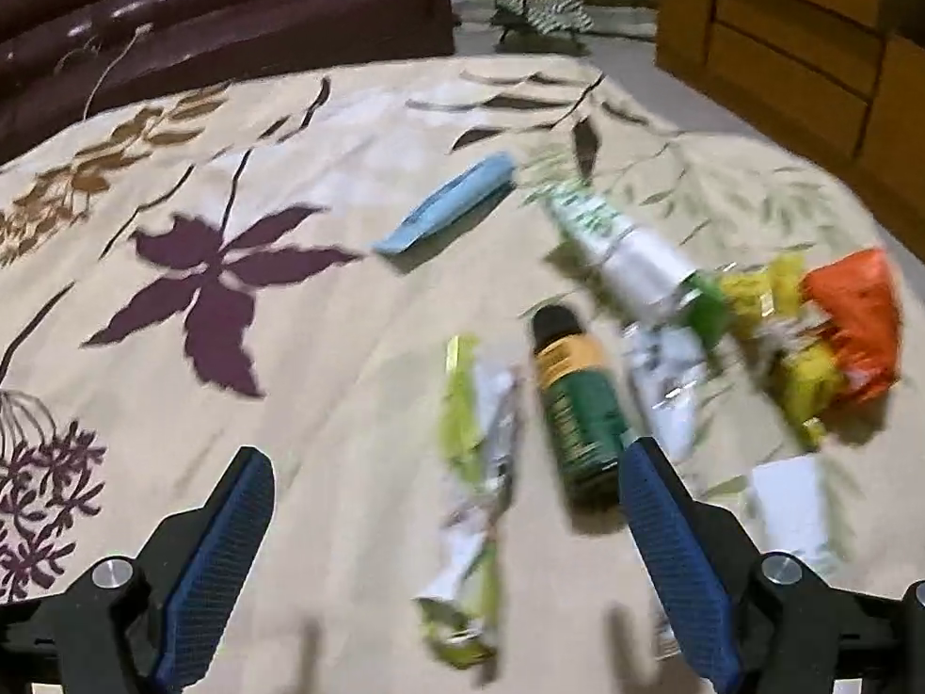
If an object at the centre and the orange bag located at (856, 326) were listed from right to left, would the orange bag located at (856, 326) be listed before or after the centre object?

before

Suppose both were swapped for identical balls at the same spots. Which ball would appear tinier, the blue packet located at (447, 215) or the flattened green wrapper?

the blue packet

If a flash went off at the camera, which object would its light reach first, the blue packet located at (447, 215) or the flattened green wrapper?

the flattened green wrapper

